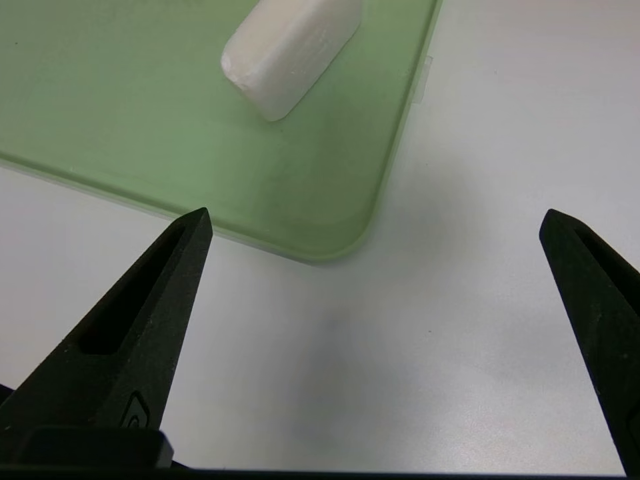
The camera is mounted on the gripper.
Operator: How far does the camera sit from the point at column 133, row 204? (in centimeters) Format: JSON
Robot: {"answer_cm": 28.9}
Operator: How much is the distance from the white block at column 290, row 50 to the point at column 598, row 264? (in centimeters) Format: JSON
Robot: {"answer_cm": 18.4}
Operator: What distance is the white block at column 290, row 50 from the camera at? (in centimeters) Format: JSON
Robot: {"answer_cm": 22.2}
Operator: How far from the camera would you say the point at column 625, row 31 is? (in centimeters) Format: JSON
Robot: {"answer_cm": 24.0}
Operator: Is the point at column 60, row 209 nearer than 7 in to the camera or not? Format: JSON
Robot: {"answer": false}
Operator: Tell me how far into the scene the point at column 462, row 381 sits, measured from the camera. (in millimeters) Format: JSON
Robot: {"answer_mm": 238}
